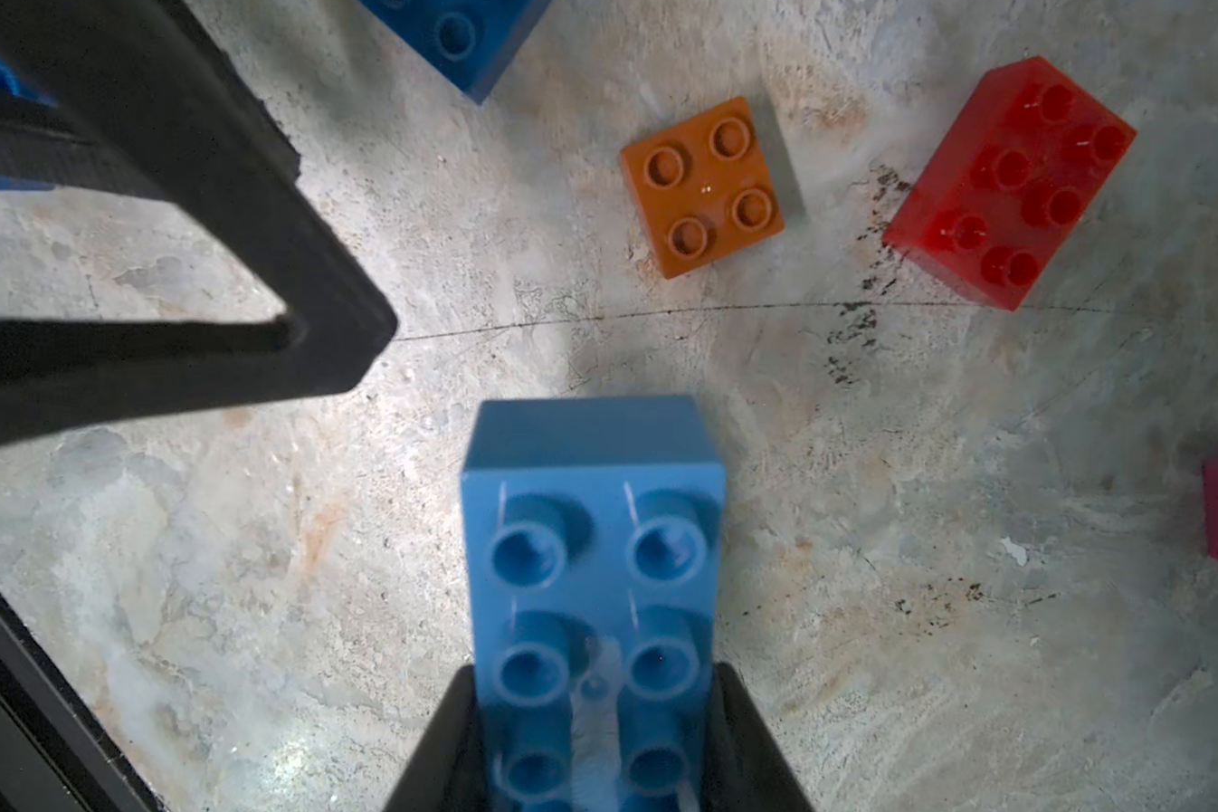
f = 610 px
**Question:** What width must the gripper clear to close on the small orange brick at (699, 173)?
**Answer:** 3.2 cm

